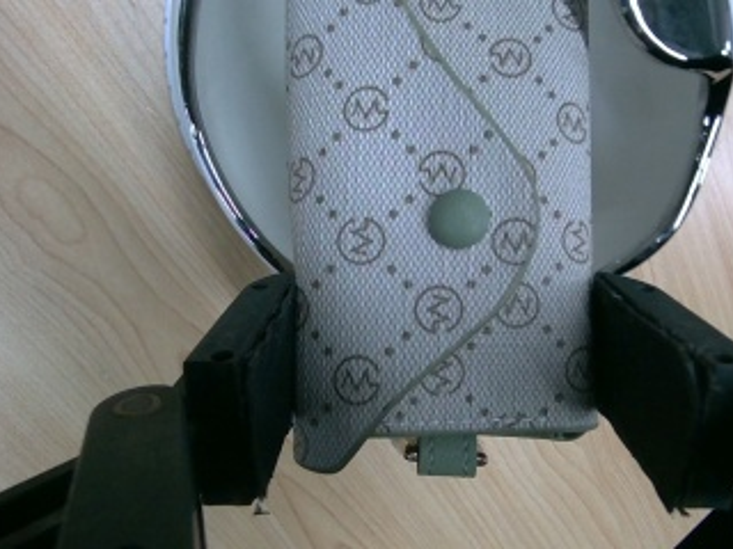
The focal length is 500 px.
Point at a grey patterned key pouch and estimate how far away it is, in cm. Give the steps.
Location: (438, 216)
Edges: (295, 236), (588, 229)
Span in the image = √((588 - 295)² + (236 - 229)²) = 293 px
Real span ≈ 4.9 cm
Depth = focal length × real span / span in the image = 500 × 4.9 / 293 = 8.4 cm
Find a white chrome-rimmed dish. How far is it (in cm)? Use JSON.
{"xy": [218, 172], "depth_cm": 11.6}
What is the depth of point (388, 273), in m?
0.080
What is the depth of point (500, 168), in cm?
8.1
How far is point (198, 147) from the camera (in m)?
0.114
